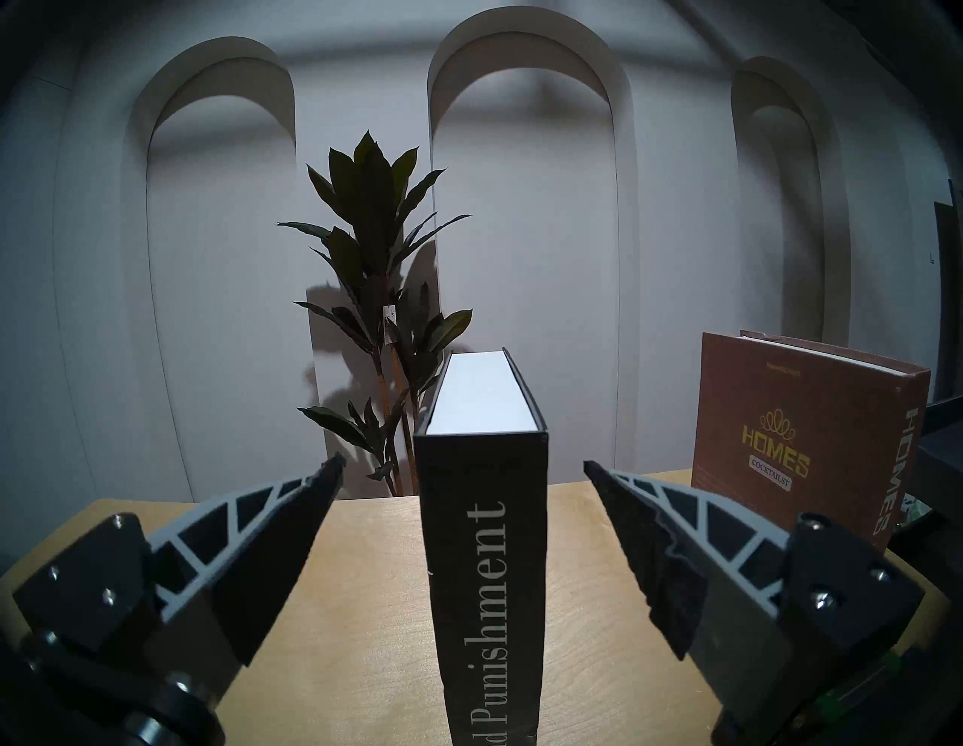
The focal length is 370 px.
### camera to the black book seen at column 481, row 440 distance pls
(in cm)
10.4 cm

